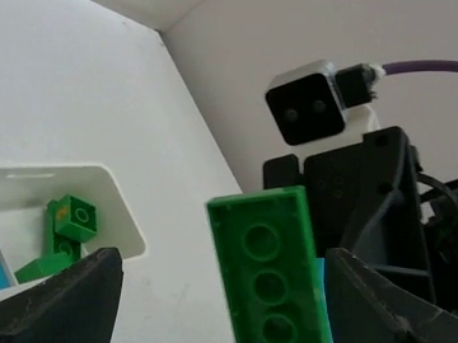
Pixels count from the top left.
1. How far must the jaws travel forward to reach the level of the green lego at 76,216?
(a) 17.9 cm
(b) 78.8 cm
(c) 37.6 cm
(d) 8.6 cm
a
2. How far must the jaws travel forward to reach the level of the green brick at 261,229?
1.4 cm
3. My fingers vs the green brick at 261,229: how far apart, left to right?
right: 1.0 cm
